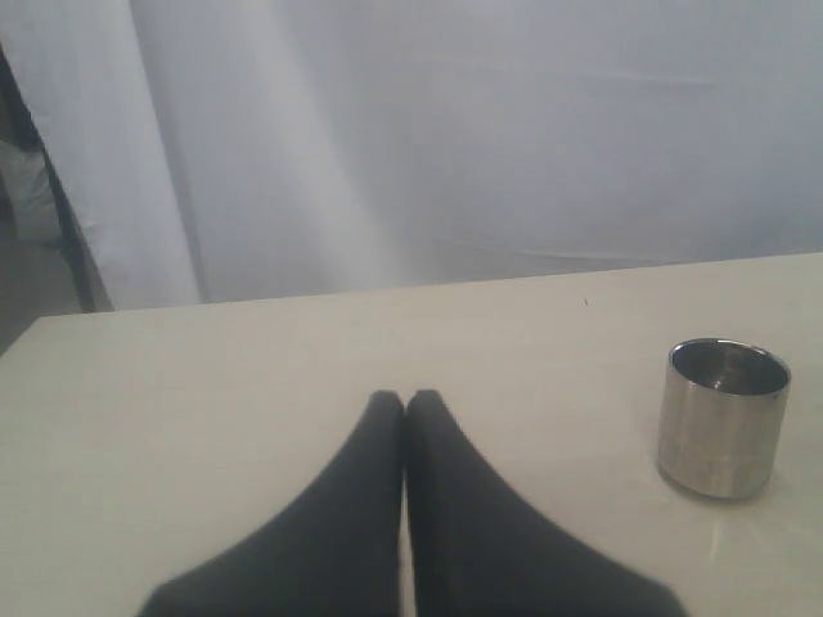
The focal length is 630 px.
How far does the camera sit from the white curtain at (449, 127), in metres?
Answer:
0.828 metres or so.
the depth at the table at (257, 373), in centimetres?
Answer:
I'd estimate 57.3 centimetres.
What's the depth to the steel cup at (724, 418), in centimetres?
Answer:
The camera is 36.3 centimetres from the steel cup at (724, 418).
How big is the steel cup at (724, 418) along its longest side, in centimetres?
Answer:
Estimated 9.7 centimetres.
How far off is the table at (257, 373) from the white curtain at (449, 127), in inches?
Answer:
Just about 16.7 inches.
